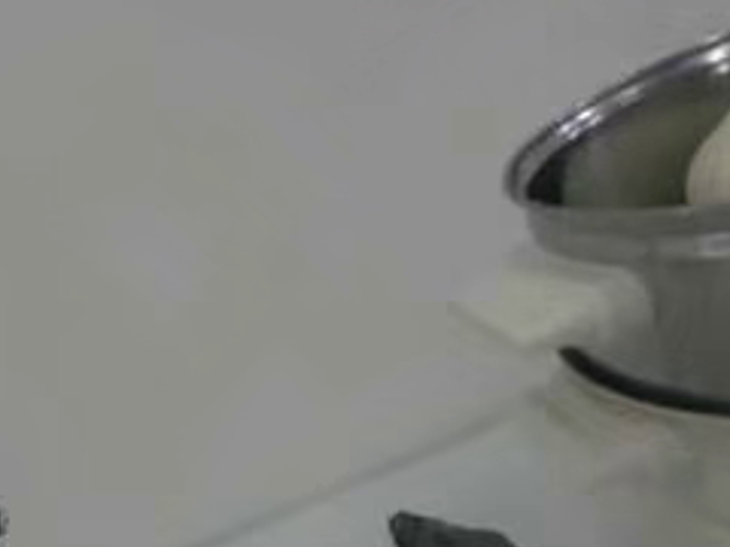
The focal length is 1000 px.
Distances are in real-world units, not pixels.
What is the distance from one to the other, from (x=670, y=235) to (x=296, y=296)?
1.158 ft

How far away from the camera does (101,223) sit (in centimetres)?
63.3

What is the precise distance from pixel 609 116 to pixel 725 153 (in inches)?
2.03

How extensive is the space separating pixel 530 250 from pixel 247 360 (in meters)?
0.299

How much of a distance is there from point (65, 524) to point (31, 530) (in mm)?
24

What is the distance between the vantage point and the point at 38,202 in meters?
0.621

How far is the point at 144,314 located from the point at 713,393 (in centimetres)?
38.6

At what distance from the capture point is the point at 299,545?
0.648m

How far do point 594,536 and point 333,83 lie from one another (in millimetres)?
307

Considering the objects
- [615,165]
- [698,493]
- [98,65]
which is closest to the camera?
[698,493]

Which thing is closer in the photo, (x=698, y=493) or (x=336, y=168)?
(x=698, y=493)

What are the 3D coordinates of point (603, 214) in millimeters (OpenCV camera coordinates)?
(79, -20, 367)

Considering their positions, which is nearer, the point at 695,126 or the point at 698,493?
the point at 698,493

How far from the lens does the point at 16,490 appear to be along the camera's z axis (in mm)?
656

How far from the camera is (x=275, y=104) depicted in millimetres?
641

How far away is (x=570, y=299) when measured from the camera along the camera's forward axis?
14.73 inches

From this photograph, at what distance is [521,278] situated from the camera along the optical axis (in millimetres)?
403

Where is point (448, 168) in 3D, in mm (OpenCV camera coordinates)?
(50, -68, 673)

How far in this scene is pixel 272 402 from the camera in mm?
681

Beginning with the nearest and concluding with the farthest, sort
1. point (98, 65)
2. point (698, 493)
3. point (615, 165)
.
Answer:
point (698, 493) < point (615, 165) < point (98, 65)

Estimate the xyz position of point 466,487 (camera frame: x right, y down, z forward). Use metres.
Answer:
(0.060, 0.135, 0.653)

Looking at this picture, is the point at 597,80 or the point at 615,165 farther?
the point at 597,80

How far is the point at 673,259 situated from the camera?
0.351 metres
